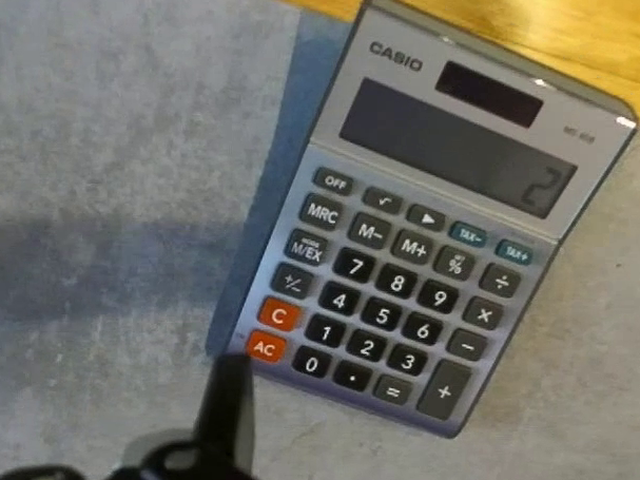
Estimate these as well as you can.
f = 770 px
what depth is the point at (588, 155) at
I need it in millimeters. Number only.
276
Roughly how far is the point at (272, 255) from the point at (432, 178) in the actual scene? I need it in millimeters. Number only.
64
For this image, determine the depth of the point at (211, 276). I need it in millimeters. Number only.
299
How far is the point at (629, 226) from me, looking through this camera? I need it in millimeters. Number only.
307
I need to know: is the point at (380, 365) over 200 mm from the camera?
yes
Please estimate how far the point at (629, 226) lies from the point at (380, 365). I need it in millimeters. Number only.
113
